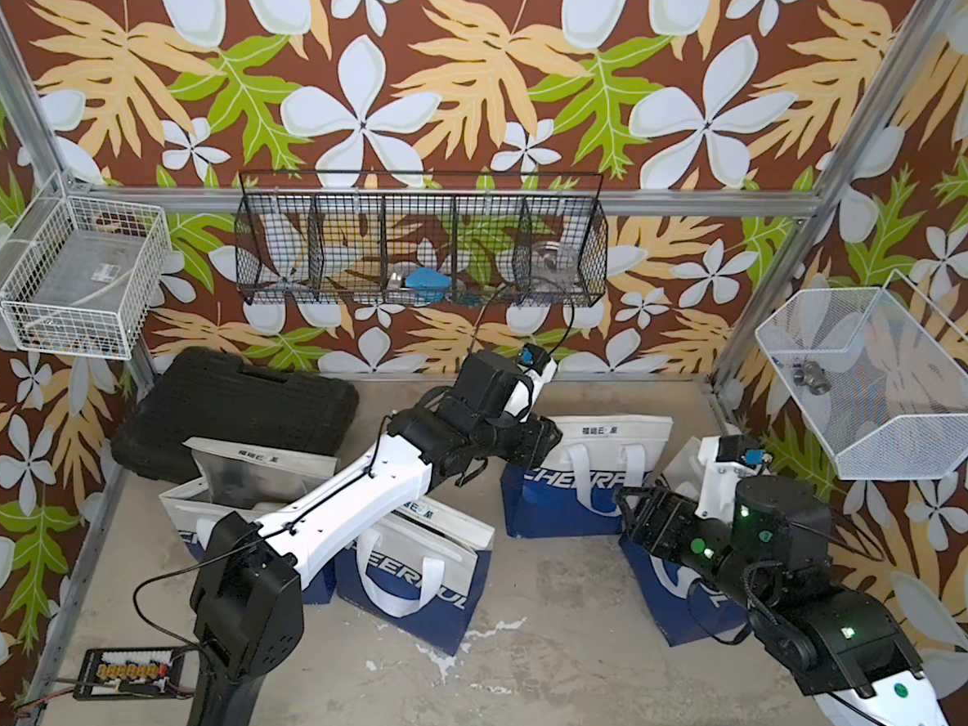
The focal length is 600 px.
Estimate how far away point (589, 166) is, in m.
0.922
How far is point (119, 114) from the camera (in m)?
0.864
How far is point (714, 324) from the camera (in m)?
1.174
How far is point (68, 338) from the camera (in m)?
0.800
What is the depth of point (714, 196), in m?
0.953
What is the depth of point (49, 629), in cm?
94.1
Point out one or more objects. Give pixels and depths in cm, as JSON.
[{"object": "blue object in basket", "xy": [427, 283], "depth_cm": 96.6}, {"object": "black plastic tool case", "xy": [202, 396], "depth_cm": 112.2}, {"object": "black wire basket", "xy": [333, 239], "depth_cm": 99.7}, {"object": "small dark object in mesh basket", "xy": [810, 374], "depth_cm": 86.4}, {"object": "white mesh basket", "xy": [885, 387], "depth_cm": 83.5}, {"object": "white wire basket", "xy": [78, 275], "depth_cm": 86.4}]
